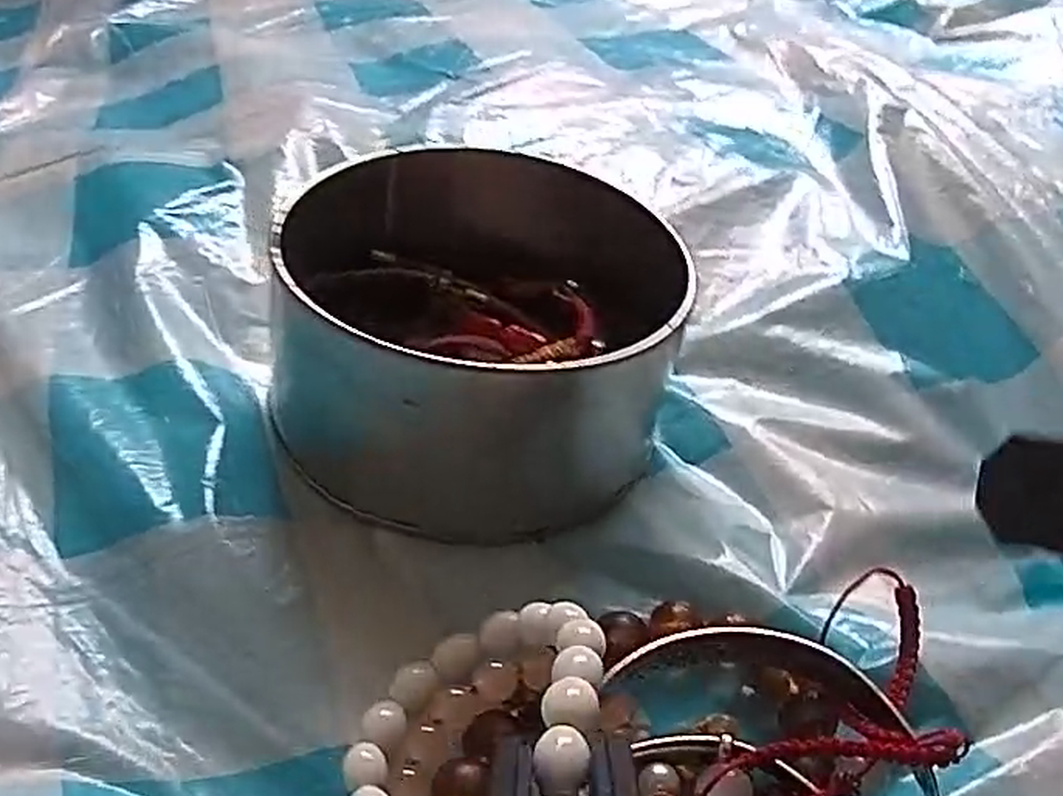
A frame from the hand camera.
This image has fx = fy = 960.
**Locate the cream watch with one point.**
Cream watch not visible

